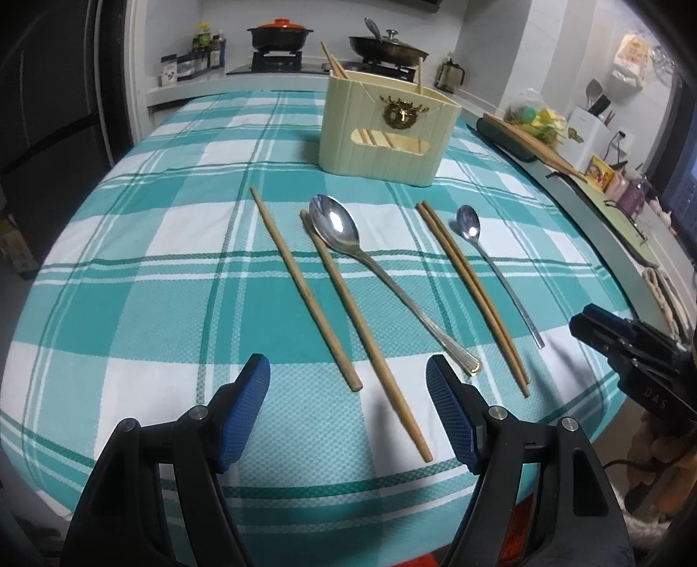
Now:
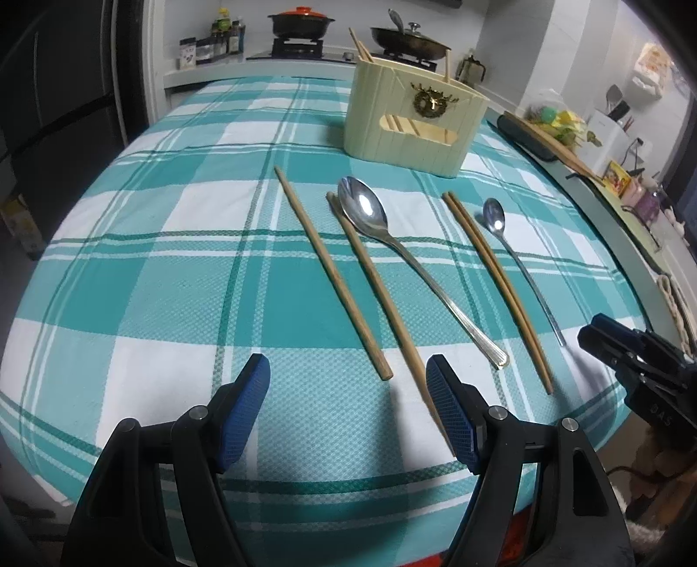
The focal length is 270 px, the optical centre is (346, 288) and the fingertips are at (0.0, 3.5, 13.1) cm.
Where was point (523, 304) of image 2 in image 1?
[497, 309]
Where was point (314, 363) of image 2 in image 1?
[288, 378]
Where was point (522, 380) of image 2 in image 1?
[496, 385]
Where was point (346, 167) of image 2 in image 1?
[320, 183]
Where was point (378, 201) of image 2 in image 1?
[349, 217]
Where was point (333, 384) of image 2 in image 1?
[306, 396]
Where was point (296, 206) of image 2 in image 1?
[270, 226]
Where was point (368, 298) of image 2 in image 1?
[339, 313]
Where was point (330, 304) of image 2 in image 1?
[302, 321]
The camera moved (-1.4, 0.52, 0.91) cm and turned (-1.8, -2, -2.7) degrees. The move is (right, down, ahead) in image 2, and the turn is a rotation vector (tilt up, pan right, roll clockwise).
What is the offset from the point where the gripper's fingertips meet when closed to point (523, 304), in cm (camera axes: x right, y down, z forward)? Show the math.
Same point in image 1: (497, 309)
Lens distortion: too large to triangulate
Depth: about 20.4 cm
Right of the camera: about 15.9 cm
Down from the camera: about 1.4 cm
From the fingertips = (right, down, depth) - fingertips = (15.9, 1.4, 20.4) - (0.0, 3.5, 13.1) = (15.9, -2.1, 7.3) cm
Between the fingers? no
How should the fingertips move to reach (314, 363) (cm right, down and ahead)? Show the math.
Same point in image 1: (288, 378)
Lens distortion: too large to triangulate
Depth: about 14.6 cm
Right of the camera: about -1.8 cm
Down from the camera: about 4.2 cm
From the fingertips = (right, down, depth) - fingertips = (-1.8, 4.2, 14.6) - (0.0, 3.5, 13.1) = (-1.8, 0.7, 1.5) cm
Between the fingers? maybe
